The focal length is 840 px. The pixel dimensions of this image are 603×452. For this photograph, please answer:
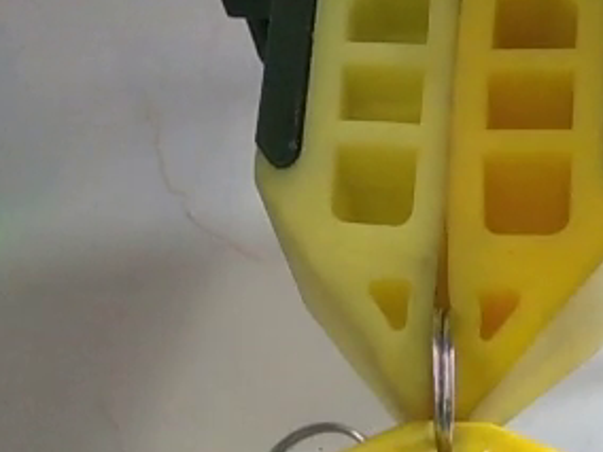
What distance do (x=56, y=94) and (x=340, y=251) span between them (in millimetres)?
485

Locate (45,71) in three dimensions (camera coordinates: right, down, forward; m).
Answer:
(-0.165, -0.103, 0.571)

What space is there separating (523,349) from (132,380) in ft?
1.00

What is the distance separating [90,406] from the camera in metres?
0.37

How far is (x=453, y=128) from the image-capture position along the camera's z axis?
0.10 metres

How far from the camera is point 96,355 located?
1.279ft

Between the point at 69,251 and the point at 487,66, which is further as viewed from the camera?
the point at 69,251

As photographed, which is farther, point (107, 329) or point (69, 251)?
point (69, 251)

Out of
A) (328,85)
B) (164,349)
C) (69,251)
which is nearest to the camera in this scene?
(328,85)

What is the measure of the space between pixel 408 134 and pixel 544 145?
0.66 inches

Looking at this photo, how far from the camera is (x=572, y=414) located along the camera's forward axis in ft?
1.16

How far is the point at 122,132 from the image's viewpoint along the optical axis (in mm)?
517

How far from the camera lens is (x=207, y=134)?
0.51 metres

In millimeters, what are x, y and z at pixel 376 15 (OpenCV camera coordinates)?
(10, -28, 111)

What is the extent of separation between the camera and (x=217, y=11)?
632 mm

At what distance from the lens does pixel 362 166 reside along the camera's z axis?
0.345 feet

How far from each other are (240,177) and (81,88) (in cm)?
14.2
